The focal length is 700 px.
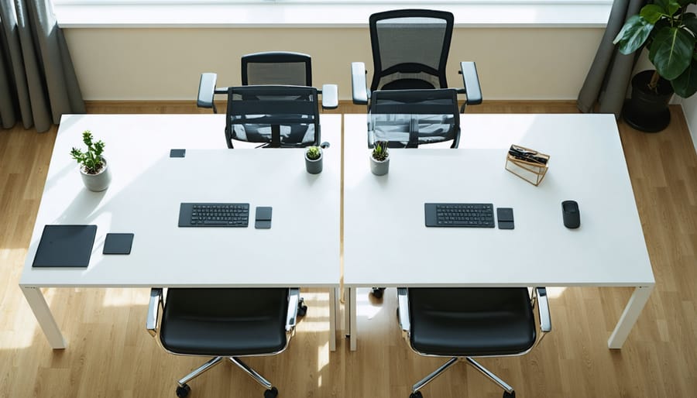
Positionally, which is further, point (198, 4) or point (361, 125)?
point (198, 4)

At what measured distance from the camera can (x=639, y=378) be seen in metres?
3.45

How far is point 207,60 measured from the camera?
4.57 m

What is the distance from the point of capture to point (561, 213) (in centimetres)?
320

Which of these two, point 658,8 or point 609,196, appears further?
point 658,8

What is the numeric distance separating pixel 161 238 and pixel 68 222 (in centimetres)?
44

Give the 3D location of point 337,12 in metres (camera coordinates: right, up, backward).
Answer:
(-0.07, 1.21, -4.49)

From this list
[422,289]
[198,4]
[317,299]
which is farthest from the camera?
[198,4]

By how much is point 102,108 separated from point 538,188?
120 inches

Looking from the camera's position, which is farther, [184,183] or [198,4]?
[198,4]

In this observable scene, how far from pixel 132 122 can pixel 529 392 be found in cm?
241

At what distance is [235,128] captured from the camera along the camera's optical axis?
355 centimetres

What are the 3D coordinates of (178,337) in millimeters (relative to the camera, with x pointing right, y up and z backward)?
(-736, -598, -3016)

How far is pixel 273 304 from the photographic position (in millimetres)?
3117

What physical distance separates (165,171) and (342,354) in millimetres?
1267

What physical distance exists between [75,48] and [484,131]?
2.68 meters

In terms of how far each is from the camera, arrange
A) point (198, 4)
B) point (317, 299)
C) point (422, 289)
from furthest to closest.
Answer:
point (198, 4), point (317, 299), point (422, 289)

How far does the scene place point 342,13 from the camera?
448 centimetres

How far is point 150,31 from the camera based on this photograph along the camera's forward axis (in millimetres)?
4434

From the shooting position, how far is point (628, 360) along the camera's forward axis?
11.5 feet

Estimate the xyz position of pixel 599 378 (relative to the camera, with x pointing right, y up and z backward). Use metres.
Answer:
(1.25, -0.89, -3.46)

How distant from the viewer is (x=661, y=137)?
14.8 feet

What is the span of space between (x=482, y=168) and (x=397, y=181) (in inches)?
16.9
